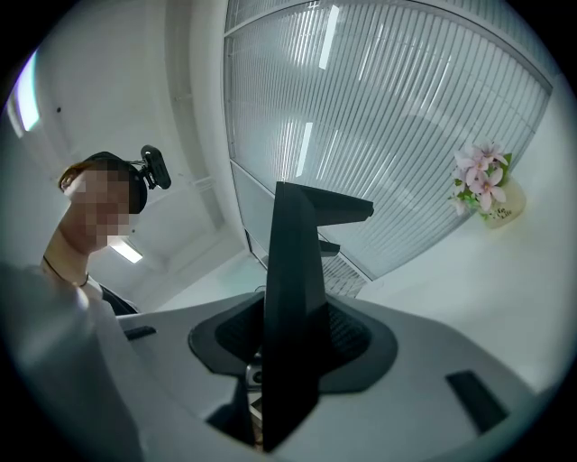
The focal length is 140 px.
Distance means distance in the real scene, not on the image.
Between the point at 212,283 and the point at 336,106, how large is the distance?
3.096 metres

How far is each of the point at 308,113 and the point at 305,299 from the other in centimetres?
67.0

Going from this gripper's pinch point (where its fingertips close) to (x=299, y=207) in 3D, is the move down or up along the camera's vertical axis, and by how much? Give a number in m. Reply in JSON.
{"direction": "up", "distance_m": 0.070}

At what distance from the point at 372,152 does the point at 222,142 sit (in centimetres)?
135.5

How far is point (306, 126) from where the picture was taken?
0.525 m

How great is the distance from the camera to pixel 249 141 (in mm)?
879

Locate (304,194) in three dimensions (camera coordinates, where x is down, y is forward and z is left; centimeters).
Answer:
(-3.1, 12.9, -1.2)

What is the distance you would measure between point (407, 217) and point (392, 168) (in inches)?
7.45

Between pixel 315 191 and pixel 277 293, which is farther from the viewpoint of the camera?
pixel 315 191

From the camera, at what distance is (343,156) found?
489 millimetres

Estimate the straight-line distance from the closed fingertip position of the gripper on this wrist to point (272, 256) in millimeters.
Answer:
32

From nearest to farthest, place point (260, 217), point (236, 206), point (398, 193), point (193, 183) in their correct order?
point (398, 193) < point (260, 217) < point (236, 206) < point (193, 183)

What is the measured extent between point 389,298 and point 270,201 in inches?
36.77

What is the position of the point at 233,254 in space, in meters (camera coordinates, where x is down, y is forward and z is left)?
(0.585, 2.789, 1.251)

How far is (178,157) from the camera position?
1538 mm

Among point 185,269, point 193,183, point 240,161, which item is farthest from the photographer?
point 185,269

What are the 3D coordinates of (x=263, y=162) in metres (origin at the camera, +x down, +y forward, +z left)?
(-0.442, 0.879, 0.194)

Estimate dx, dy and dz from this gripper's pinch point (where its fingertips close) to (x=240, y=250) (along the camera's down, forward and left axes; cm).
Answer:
(45.8, 273.3, 111.5)

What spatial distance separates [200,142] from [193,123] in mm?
311

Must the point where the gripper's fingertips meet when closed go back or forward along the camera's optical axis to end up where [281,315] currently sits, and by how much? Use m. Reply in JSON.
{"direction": "back", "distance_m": 0.026}

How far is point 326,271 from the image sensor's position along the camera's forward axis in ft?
3.089

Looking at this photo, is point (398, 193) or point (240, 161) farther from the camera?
point (240, 161)

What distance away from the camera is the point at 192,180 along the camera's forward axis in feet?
6.354

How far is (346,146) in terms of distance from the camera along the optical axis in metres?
0.458

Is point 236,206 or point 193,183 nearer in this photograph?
point 236,206

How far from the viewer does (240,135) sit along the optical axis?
3.054 ft

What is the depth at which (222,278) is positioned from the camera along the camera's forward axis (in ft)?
8.077
